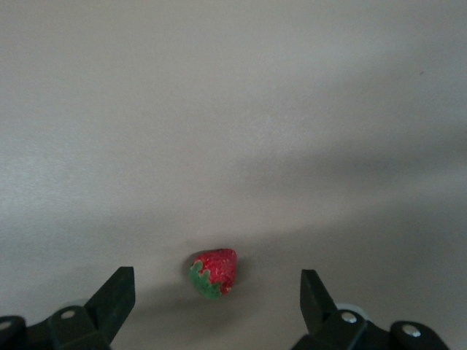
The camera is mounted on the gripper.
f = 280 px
1. How long is a straight line from the fingertips to the small red strawberry? In cm, please.
2.0 cm
